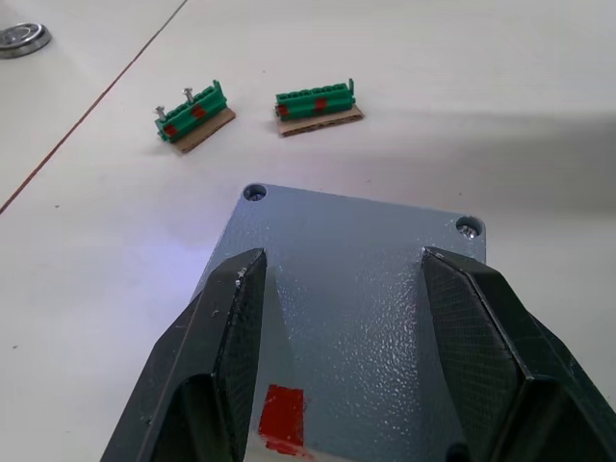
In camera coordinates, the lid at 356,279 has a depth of 10.4 cm.
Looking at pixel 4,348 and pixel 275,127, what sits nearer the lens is pixel 4,348.
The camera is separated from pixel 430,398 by 8.5 cm.
